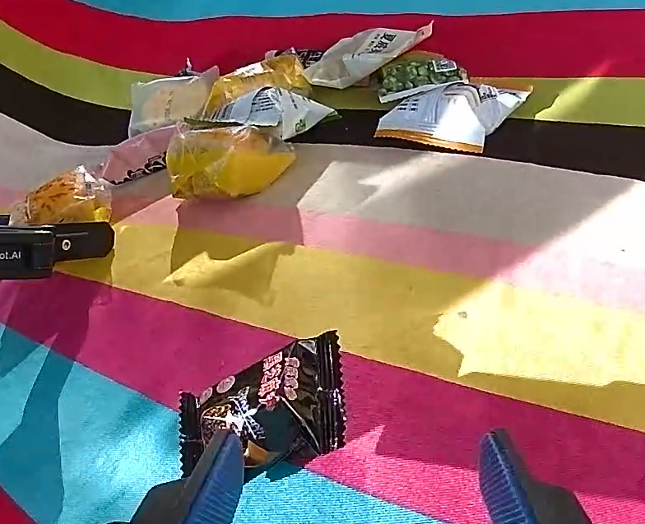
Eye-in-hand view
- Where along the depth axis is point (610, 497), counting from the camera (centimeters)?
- Around 10.7 centimeters.
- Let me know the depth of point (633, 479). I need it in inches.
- I'd say 4.3 inches.
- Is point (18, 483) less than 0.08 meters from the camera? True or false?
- false
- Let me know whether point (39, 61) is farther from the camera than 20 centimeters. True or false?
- true
